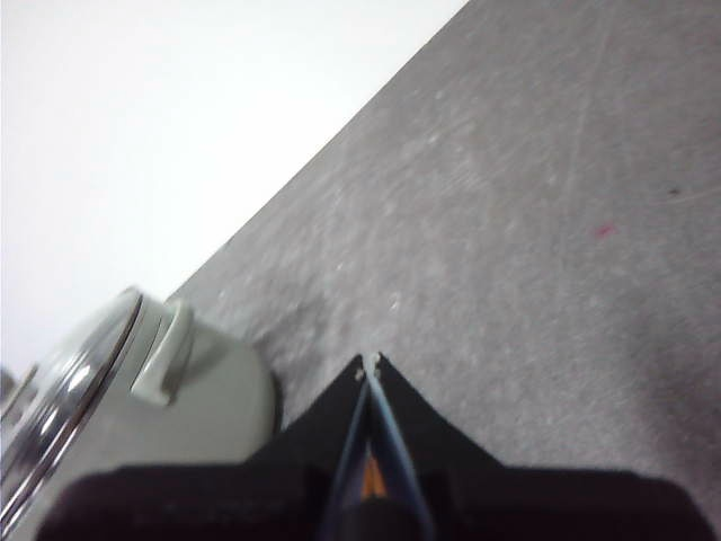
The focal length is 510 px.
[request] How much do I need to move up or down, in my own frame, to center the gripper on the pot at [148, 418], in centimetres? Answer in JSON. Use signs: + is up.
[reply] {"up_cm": -12.6}
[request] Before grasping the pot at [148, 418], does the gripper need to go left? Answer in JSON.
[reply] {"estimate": true}
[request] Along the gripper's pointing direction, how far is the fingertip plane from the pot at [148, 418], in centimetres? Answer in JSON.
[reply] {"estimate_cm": 14.3}
